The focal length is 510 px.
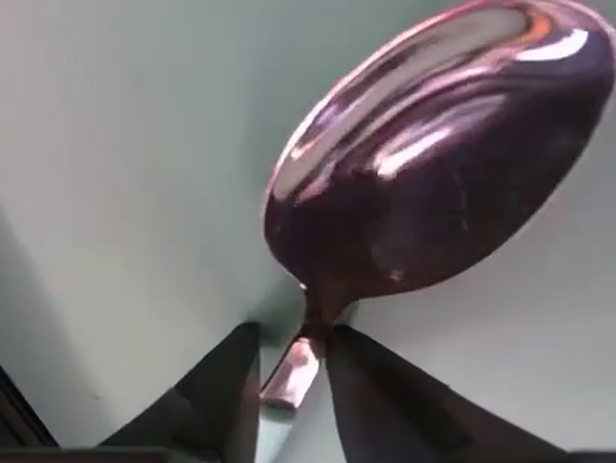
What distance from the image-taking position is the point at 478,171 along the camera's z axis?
0.081 metres

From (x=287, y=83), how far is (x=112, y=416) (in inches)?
4.00

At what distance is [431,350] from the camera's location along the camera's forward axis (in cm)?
11.3

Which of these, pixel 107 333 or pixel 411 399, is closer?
pixel 411 399

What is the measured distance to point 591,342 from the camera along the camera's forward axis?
0.366 ft

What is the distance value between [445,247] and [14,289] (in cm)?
8.4

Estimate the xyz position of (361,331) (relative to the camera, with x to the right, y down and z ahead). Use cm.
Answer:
(1.1, 2.1, 10.7)

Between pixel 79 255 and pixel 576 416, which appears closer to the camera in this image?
pixel 79 255

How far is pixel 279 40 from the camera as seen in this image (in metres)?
0.071

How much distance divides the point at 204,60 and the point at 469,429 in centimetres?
6.0

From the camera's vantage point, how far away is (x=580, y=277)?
99 millimetres

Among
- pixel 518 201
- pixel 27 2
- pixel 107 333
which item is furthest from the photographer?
pixel 107 333

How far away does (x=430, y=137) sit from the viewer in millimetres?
77

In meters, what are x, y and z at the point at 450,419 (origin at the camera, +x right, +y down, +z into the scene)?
(0.018, 0.024, 0.066)

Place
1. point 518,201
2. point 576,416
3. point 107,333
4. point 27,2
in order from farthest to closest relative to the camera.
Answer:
1. point 576,416
2. point 107,333
3. point 518,201
4. point 27,2

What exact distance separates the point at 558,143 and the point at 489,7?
23mm

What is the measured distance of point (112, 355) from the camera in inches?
4.38

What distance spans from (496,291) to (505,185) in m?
0.027

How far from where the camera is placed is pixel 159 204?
0.281 feet

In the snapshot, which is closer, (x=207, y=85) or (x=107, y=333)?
(x=207, y=85)

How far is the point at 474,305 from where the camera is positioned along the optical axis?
0.105 m

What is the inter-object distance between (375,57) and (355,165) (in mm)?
16

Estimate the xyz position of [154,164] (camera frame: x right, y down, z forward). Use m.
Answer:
(-0.025, -0.011, 0.080)
